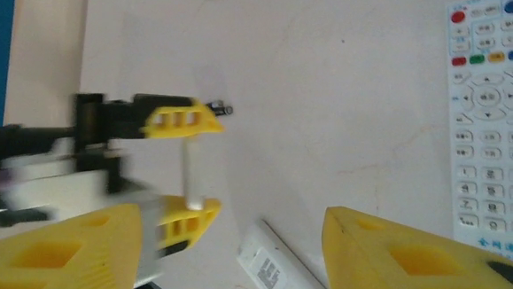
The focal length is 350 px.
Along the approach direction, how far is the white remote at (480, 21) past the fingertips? 166 millimeters
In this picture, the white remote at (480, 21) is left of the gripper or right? right
